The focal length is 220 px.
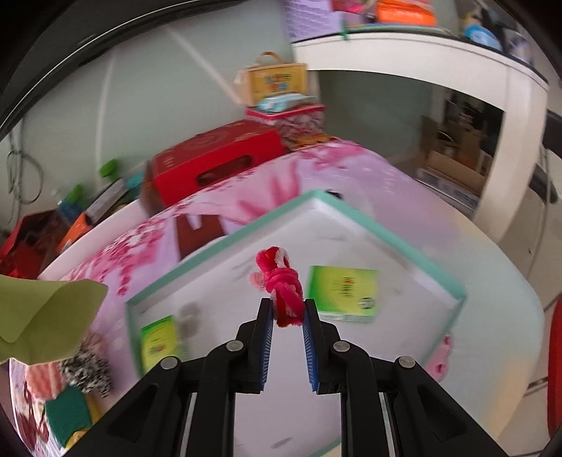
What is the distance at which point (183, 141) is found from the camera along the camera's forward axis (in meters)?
0.61

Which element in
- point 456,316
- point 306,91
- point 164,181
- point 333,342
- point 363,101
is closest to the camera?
point 333,342

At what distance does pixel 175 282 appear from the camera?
23.8 centimetres

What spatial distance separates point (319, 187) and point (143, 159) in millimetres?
608

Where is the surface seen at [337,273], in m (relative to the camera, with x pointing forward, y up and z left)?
(0.198, -0.024, -0.049)

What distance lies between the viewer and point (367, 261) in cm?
23.1

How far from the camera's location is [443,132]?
104.4cm

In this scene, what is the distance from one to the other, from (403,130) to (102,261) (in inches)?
61.61

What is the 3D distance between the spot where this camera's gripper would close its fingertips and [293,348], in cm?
7.6

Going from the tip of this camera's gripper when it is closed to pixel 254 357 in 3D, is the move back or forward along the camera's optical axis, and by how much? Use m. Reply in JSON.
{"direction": "back", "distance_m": 0.061}

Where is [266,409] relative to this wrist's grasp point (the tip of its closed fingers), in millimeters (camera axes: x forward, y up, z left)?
(16, -99, 17)

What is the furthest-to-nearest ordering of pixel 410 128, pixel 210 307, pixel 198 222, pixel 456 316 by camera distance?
pixel 410 128
pixel 198 222
pixel 210 307
pixel 456 316

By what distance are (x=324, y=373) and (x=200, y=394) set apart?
40 millimetres

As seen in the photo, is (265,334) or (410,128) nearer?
(265,334)

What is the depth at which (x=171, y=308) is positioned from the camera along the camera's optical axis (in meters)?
0.23

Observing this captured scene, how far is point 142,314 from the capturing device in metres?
0.23

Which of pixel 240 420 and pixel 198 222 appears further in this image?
pixel 198 222

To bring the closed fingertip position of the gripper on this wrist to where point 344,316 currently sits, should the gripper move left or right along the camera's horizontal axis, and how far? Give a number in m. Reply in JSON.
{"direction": "right", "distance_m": 0.051}

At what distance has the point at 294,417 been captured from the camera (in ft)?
0.45

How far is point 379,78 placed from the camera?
2.553 ft

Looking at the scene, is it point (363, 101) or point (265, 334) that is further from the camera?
point (363, 101)

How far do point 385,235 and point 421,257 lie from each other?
4.9cm

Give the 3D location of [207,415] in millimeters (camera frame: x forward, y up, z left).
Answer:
(41, -43, 20)

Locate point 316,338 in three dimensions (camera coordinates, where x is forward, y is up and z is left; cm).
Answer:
(7.9, -3.5, -1.2)

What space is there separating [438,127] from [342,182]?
53.24 inches

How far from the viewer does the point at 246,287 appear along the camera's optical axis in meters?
0.23

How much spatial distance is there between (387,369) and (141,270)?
13.41 inches
